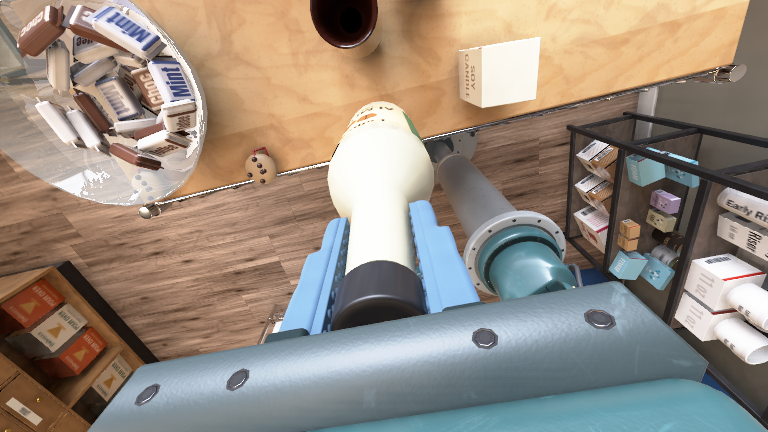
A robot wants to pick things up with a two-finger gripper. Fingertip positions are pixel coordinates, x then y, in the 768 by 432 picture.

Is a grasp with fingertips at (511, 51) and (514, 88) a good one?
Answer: No

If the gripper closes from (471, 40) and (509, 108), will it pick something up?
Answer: Yes

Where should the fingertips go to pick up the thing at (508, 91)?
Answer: [[498, 113], [499, 28]]

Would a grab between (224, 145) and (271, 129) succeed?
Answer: No

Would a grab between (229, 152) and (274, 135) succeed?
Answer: No

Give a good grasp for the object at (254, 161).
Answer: [[244, 148], [279, 183]]

